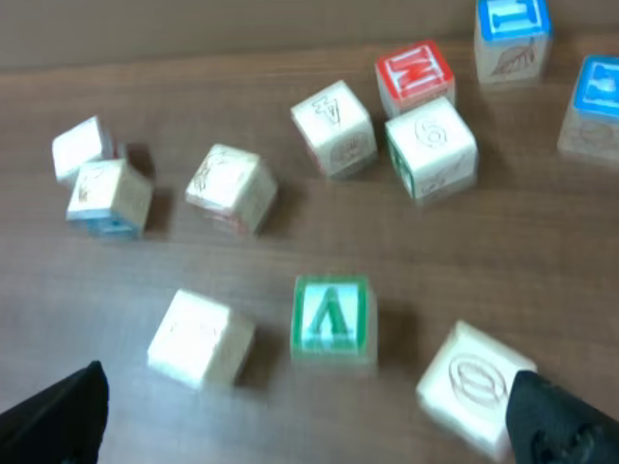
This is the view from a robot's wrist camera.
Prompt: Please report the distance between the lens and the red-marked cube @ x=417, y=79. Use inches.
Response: 8.5 inches

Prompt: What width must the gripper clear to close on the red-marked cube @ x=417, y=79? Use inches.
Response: 1.3 inches

